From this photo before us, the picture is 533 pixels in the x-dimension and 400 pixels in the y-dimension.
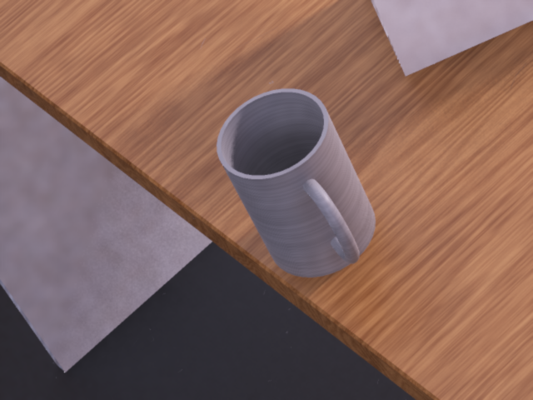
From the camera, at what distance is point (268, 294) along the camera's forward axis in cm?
269.4

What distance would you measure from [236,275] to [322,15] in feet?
3.730

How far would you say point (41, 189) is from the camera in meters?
2.555

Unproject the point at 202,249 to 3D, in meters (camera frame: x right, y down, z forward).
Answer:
(-0.083, 0.065, 2.779)

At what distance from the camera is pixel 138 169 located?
1.585 meters

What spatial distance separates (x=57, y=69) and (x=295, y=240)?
0.339m

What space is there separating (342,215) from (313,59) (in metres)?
0.203

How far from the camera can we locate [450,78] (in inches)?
60.51

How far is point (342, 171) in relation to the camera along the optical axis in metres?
1.417

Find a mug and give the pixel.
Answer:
[305,197]

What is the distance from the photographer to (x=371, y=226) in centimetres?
146.4

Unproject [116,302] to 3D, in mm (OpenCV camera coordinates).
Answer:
(-192, 130, 2723)

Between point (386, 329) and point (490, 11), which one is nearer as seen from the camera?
point (386, 329)

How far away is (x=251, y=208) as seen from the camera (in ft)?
4.667

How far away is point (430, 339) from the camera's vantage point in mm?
1394

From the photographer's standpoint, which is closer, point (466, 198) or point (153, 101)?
point (466, 198)

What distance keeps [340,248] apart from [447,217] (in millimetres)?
81

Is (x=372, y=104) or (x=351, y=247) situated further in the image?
(x=372, y=104)
